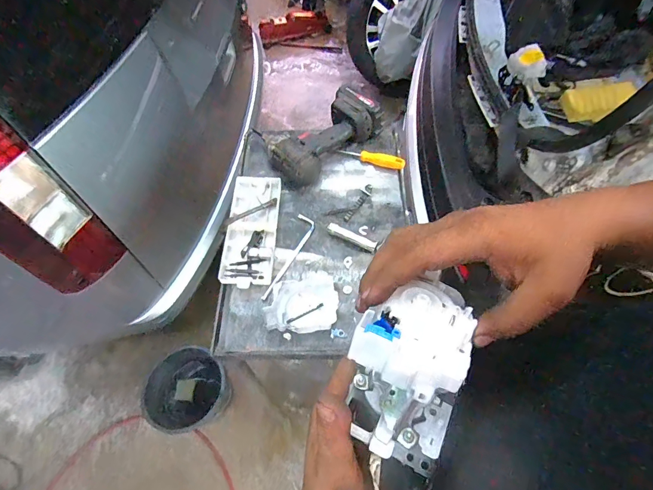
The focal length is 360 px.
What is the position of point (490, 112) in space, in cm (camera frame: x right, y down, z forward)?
(49.3, -39.7, 109.1)

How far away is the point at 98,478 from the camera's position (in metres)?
1.257

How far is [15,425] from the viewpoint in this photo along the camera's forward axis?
136.6 cm

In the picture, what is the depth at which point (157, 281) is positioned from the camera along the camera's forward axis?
3.534 ft

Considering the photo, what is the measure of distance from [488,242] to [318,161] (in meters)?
0.477

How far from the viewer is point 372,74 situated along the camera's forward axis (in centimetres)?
195.8

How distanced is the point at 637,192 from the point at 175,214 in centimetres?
118.1

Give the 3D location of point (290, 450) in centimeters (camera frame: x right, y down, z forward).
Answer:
(-12.8, 72.3, 128.4)

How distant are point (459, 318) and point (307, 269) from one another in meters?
0.386

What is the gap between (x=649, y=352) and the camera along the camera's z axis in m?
0.320

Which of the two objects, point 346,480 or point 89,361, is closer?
point 346,480

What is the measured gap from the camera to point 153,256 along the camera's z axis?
1.090 metres

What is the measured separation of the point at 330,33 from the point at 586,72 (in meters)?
1.488

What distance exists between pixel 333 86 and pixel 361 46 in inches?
13.88

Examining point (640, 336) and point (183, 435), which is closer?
point (640, 336)

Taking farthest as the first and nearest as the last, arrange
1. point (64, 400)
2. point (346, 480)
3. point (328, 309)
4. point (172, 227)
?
point (64, 400)
point (172, 227)
point (328, 309)
point (346, 480)

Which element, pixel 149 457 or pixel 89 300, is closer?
pixel 89 300

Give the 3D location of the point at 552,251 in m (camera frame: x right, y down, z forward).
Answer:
(0.150, 0.004, 0.241)

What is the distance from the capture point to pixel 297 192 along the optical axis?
709 mm

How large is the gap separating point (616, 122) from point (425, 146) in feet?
1.961

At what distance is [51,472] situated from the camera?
1292 millimetres

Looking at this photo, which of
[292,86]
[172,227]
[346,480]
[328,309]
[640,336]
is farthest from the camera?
[292,86]

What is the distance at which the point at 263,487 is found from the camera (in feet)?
3.986
